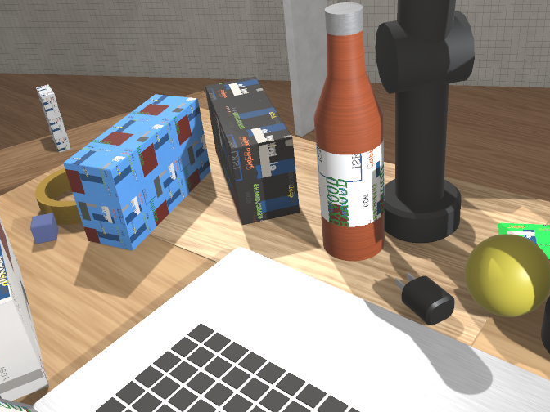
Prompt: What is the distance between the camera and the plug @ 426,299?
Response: 20.7 in

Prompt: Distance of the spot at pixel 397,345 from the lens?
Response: 19.8 in

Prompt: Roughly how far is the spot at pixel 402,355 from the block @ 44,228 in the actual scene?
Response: 15.8 in

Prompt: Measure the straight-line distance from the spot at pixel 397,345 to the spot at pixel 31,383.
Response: 11.4 in

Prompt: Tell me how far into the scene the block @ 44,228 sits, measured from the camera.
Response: 27.0 in

